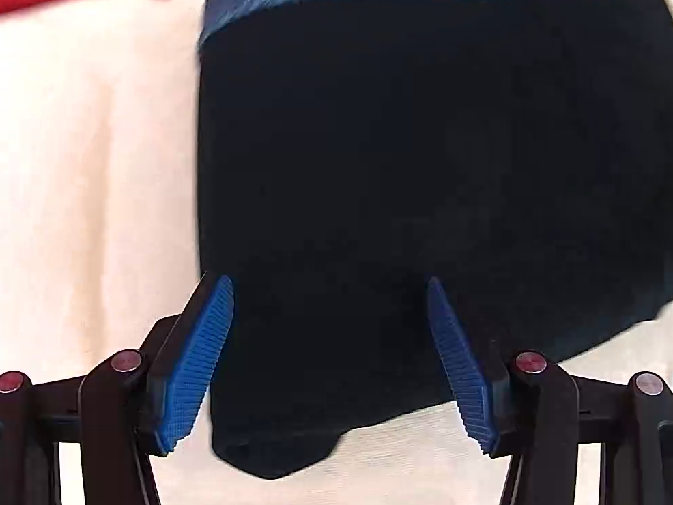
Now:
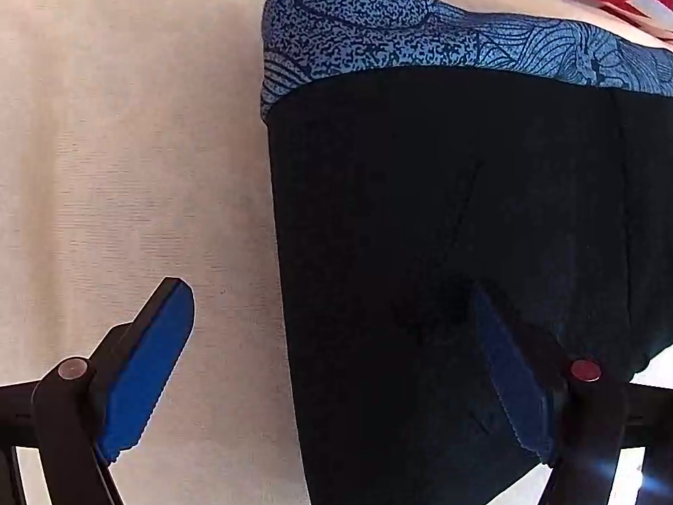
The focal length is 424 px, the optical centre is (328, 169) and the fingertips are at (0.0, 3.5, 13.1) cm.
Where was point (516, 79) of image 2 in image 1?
[380, 4]
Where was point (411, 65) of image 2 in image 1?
[260, 11]
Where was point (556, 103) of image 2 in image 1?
[451, 24]
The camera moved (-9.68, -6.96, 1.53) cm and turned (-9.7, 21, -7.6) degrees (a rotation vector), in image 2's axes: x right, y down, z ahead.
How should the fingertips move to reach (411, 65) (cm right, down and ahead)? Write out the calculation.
In image 1: (260, 11)
Lens distortion: small
Corrected for the turn = (260, 11) rotated by (9.7, -21, 7.6) degrees = (101, -129)
Parallax in x = 101 - 411 = -310 px
Pixels from centre = 101 - 328 = -227 px
Depth = (focal length * move right - pixels from centre * move ahead) / parallax = (424 * (-9.68) - (-227) * 1.53) / (-310) = (-4104.32 - (-347.31)) / (-310) = -3757.01 / (-310) = 12.1 cm
Right of the camera ~ 2.5 cm
Down from the camera ~ -3.1 cm
From the fingertips = (right, down, depth) - fingertips = (2.5, -3.1, 12.1) - (0.0, 3.5, 13.1) = (2.5, -6.6, -1.0) cm
Is that point where the fingertips would close? no
